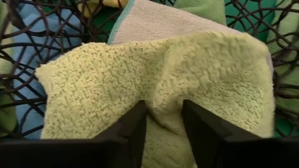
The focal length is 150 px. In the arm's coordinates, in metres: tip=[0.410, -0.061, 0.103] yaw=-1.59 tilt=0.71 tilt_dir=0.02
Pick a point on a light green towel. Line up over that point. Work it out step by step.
Light green towel: at (158, 88)
Spot straight below the gripper: (163, 109)
Offset right in the picture ≈ -0.004 m
Offset up in the picture ≈ 0.011 m
Picture right, in the arm's axes = (cos(yaw), sin(yaw)) = (cos(-1.59), sin(-1.59)) = (-0.019, -1.000)
Picture up, in the arm's axes = (-sin(yaw), cos(yaw)) = (1.000, -0.019)
Move = offset right · picture right + offset up · picture up = -0.004 · (-0.019, -1.000) + 0.011 · (1.000, -0.019) = (0.011, 0.004) m
Target = tip + move = (0.410, -0.061) + (0.011, 0.004) = (0.421, -0.057) m
Length of the move = √(0.011² + 0.004²) = 0.012 m
Lined up before the move (within 0.02 m)? 0.012 < 0.02, so yes
